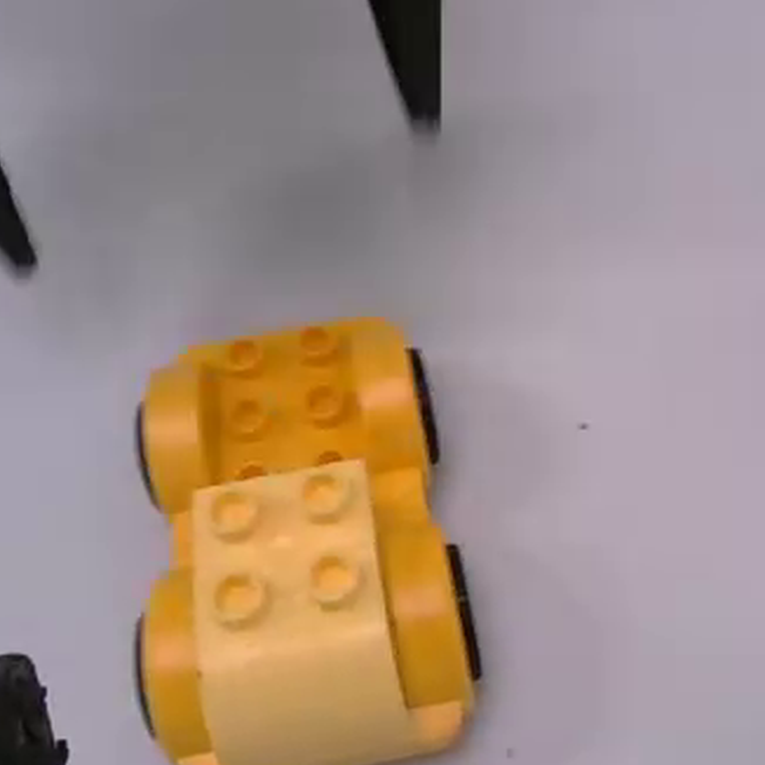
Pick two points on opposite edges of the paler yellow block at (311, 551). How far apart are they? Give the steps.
Real span ≈ 5.2 cm
Edges: (155, 582), (439, 527)
Span in pixels = √((439 - 155)² + (582 - 527)²) = 289 px
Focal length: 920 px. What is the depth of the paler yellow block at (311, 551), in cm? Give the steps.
Depth = focal length × real span / span in pixels = 920 × 5.2 / 289 = 16.6 cm
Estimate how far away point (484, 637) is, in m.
0.191
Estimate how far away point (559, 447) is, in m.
0.215
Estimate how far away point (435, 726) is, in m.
0.163
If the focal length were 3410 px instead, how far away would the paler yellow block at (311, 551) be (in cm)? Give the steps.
Depth = focal length × real span / span in pixels = 3410 × 5.2 / 289 = 61.4 cm
